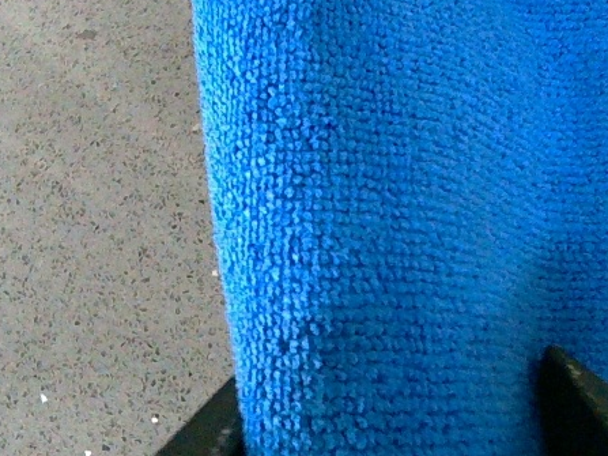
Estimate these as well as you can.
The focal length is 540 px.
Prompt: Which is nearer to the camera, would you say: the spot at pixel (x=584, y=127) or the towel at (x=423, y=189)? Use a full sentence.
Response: Between the spot at pixel (x=584, y=127) and the towel at (x=423, y=189), the lens is nearest to the towel at (x=423, y=189).

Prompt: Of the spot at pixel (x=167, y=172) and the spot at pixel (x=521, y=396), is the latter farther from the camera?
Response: Nope.

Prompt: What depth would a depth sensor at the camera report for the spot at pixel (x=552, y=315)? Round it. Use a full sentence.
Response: In this image, the depth of the spot at pixel (x=552, y=315) is roughly 0.10 metres.

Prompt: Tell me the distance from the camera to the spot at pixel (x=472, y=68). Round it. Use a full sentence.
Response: In this image, the depth of the spot at pixel (x=472, y=68) is roughly 0.10 metres.

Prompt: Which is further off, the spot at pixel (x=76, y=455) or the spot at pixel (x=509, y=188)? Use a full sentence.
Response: Of the two, the spot at pixel (x=76, y=455) and the spot at pixel (x=509, y=188), the farther is the spot at pixel (x=76, y=455).

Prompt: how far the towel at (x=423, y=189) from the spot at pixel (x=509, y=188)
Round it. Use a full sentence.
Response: The 3D distance between the towel at (x=423, y=189) and the spot at pixel (x=509, y=188) comes to 0.03 metres.

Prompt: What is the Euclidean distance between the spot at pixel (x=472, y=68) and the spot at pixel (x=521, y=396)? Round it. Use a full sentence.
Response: The real-world distance between the spot at pixel (x=472, y=68) and the spot at pixel (x=521, y=396) is approximately 0.06 metres.

